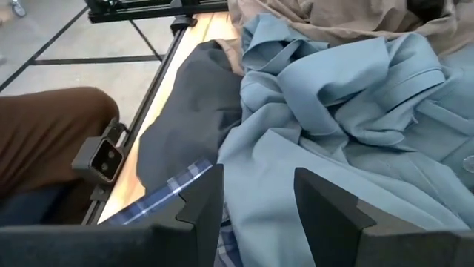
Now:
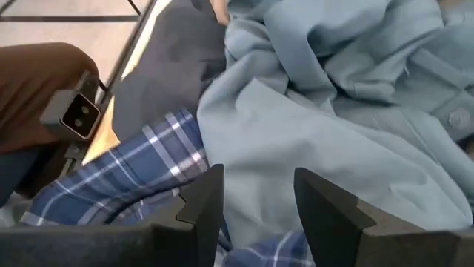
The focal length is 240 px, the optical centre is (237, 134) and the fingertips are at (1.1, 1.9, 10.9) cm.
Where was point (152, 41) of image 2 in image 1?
[174, 93]
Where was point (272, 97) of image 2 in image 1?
[287, 147]
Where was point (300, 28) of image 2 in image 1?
[310, 87]
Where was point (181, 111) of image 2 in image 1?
[203, 163]
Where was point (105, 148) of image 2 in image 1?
[128, 193]
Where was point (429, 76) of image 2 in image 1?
[437, 124]
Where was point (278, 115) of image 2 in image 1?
[293, 166]
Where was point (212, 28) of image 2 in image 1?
[228, 78]
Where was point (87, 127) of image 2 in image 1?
[111, 171]
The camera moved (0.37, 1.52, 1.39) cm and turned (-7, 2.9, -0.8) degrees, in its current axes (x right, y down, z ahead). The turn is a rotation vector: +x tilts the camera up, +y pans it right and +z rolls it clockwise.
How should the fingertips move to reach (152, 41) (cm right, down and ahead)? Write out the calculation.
Same point in image 1: (174, 93)
Lens distortion: small
Without the rotation = (174, 93) rotated by (7, -2.9, 0.8) degrees = (160, 60)
Parallax in y = 60 − 41 = 19 px
Pixels from centre = 60 − 134 = -74 px
Depth = (focal length × move down − pixels from centre × move ahead) / parallax = (240 × 1.52 − (-74) × 1.39) / 19 = (364.8 − (-102.86)) / 19 = 467.66 / 19 = 24.6 cm
Right of the camera = (x − centre x) × depth / focal length = (152 − 237) × 24.6 / 240 = -8.7 cm
Down from the camera = (y − centre y) × depth / focal length = (41 − 134) × 24.6 / 240 = -9.5 cm
From the fingertips = (right, down, depth) − fingertips = (-8.7, -9.5, 24.6) − (1.1, 1.9, 10.9) = (-9.8, -11.4, 13.7) cm
Would the fingertips close on that exact spot? no
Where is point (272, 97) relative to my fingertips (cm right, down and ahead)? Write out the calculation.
Same point in image 1: (287, 147)
Lens distortion: small
Without the rotation = (287, 147) rotated by (7, -2.9, 0.8) degrees = (274, 118)
Parallax in y = 118 − 97 = 21 px
Pixels from centre = 118 − 134 = -16 px
Depth = (focal length × move down − pixels from centre × move ahead) / parallax = (240 × 1.52 − (-16) × 1.39) / 21 = (364.8 − (-22.24)) / 21 = 387.04 / 21 = 18.4 cm
Right of the camera = (x − centre x) × depth / focal length = (272 − 237) × 18.4 / 240 = 2.7 cm
Down from the camera = (y − centre y) × depth / focal length = (97 − 134) × 18.4 / 240 = -2.8 cm
From the fingertips = (right, down, depth) − fingertips = (2.7, -2.8, 18.4) − (1.1, 1.9, 10.9) = (1.6, -4.7, 7.5) cm
Would the fingertips close on that exact spot? no
